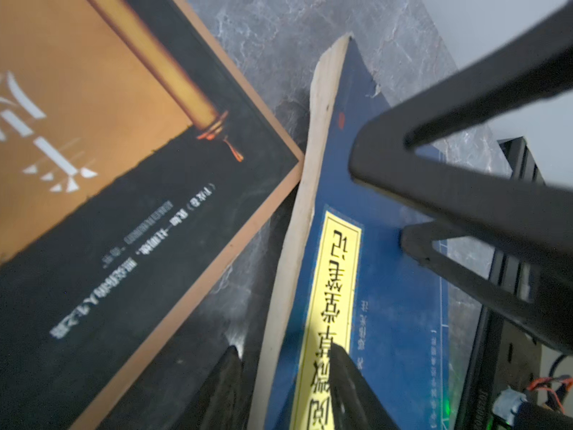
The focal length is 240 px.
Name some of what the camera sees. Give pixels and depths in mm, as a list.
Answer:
- brown book (92,224): 70 mm

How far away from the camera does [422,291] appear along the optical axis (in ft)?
0.482

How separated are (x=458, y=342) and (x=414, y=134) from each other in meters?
0.183

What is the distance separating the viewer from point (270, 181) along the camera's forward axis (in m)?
0.103

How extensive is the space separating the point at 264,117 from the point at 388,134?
0.061 m

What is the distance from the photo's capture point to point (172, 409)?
0.275ft

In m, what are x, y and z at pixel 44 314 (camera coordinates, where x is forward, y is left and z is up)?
(0.061, 0.062, -0.024)

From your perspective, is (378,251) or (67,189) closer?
(67,189)

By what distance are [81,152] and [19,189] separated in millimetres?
17

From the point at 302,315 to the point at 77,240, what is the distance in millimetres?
76

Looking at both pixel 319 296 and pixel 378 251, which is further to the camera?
pixel 378 251

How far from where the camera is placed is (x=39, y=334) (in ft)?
0.198

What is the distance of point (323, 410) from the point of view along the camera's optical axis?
3.72 inches

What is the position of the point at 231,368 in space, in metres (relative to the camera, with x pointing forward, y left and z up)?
(0.079, 0.018, -0.048)

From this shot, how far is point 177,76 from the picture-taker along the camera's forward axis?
0.296 feet

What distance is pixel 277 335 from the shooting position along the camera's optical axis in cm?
9.1

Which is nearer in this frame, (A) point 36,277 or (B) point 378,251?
(A) point 36,277

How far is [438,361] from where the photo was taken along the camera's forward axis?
0.146m
